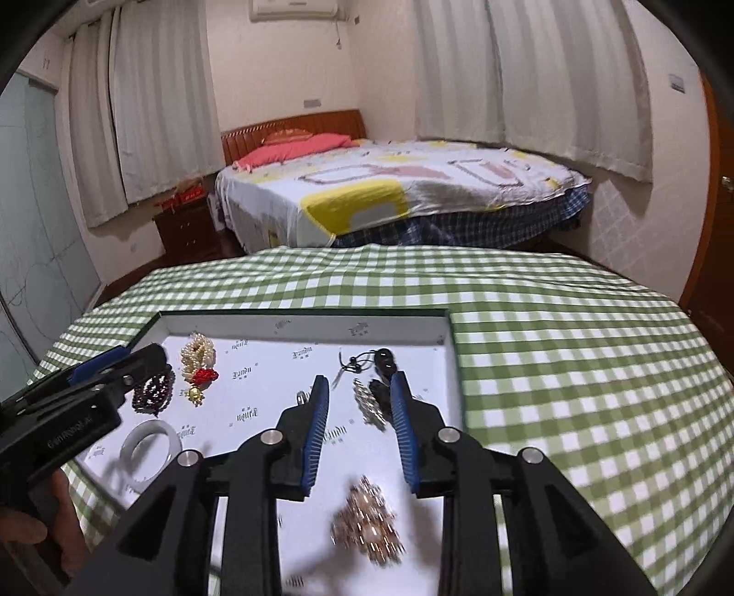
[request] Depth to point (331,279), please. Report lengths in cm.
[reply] 32.7
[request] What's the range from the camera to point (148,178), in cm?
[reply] 159.4
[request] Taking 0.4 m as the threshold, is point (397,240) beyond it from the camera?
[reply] yes
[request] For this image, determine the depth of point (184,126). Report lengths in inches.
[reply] 61.5
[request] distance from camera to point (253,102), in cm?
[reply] 184.2
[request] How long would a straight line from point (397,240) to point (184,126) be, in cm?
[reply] 224.9
